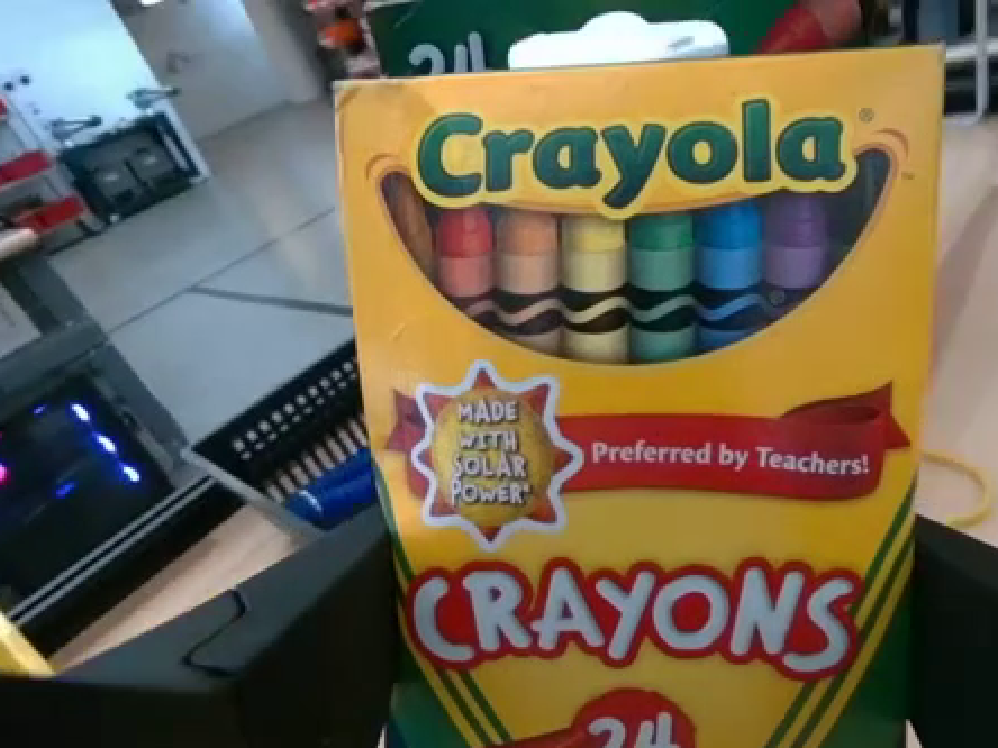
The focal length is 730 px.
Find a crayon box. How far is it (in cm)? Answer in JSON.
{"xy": [641, 232], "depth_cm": 7.5}
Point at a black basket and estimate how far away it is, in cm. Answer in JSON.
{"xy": [295, 434], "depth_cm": 34.2}
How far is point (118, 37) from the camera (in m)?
2.742
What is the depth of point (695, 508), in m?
0.080
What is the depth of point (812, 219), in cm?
7.3
